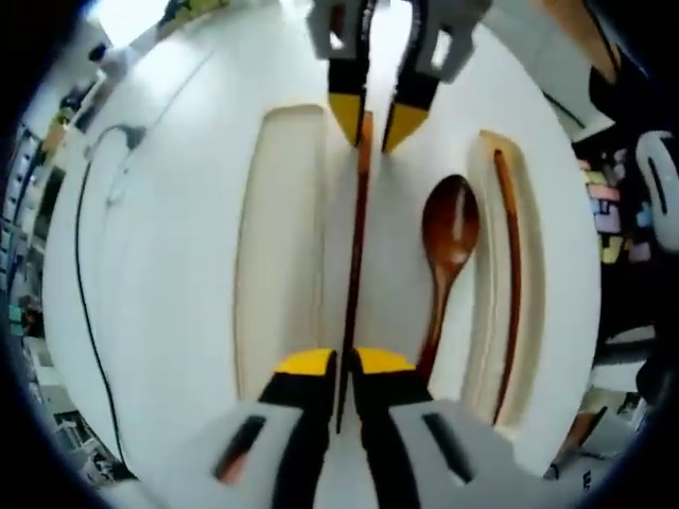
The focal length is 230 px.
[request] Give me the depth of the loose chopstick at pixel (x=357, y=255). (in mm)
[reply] 130 millimetres
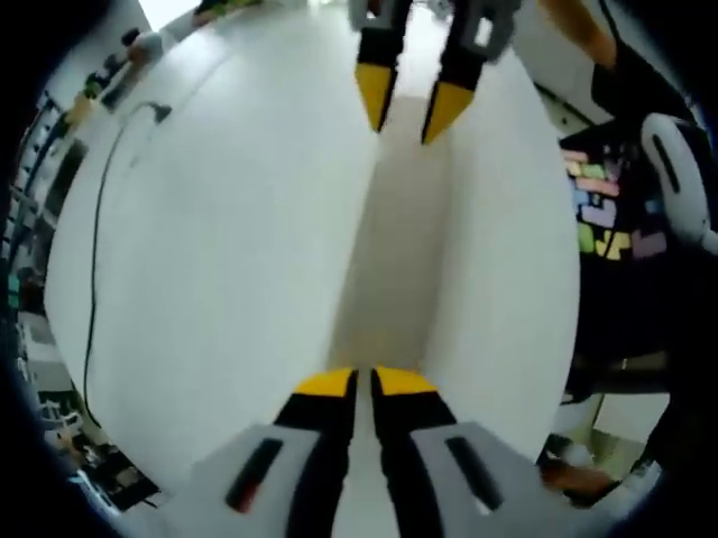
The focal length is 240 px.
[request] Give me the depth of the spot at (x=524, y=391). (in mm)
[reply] 139 millimetres
